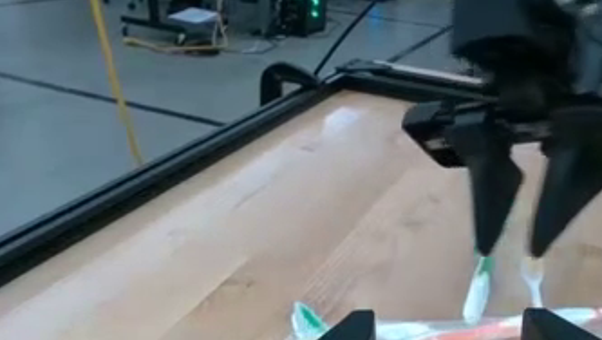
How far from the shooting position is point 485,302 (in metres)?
0.358

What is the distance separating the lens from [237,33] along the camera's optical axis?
5174 millimetres

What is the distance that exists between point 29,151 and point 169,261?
2.631 metres

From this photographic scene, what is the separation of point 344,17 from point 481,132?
5.546 m

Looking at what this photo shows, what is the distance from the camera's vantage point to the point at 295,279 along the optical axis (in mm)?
386

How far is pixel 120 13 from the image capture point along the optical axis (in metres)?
5.311

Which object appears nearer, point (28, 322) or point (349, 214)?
point (28, 322)

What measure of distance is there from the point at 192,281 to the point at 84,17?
17.800 feet

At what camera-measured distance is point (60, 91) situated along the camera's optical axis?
3.606 metres

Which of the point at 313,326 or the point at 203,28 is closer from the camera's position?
the point at 313,326

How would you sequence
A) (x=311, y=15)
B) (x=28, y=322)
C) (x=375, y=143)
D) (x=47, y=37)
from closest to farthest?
(x=28, y=322), (x=375, y=143), (x=47, y=37), (x=311, y=15)

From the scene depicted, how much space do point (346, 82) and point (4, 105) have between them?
3004 mm

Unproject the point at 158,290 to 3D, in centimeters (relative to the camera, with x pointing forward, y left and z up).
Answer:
(37.5, 8.7, -7.5)

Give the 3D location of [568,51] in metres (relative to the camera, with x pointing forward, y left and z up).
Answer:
(0.304, -0.144, 0.064)

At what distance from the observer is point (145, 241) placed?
42.8cm

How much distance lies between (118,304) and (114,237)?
0.267 feet

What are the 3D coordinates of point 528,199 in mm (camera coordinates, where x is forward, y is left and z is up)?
(507, -207, -26)

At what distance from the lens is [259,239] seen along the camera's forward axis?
433 millimetres

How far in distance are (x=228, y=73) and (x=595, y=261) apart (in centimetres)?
381.8

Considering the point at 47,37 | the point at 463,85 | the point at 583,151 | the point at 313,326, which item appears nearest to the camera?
the point at 583,151

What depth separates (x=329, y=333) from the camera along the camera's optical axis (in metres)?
0.093

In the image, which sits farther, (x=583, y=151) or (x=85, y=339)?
(x=85, y=339)

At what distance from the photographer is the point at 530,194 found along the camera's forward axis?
51.6cm
